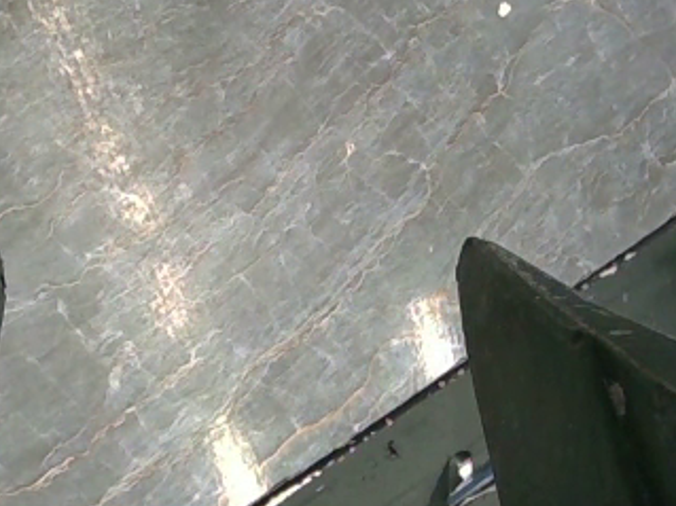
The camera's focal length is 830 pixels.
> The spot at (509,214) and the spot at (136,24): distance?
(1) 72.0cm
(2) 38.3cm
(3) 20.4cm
(3)
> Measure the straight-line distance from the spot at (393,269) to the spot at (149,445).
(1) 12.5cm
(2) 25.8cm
(1)
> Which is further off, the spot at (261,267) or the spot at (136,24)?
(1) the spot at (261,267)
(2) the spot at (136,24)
(1)
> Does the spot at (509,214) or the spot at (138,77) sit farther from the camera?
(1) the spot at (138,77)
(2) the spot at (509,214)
(2)
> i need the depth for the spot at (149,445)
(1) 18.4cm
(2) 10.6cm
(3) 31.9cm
(3)
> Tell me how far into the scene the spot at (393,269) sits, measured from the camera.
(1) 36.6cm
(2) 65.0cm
(1)
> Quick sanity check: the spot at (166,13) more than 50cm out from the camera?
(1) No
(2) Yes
(1)
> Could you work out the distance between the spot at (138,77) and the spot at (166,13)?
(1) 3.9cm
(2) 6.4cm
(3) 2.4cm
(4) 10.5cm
(3)
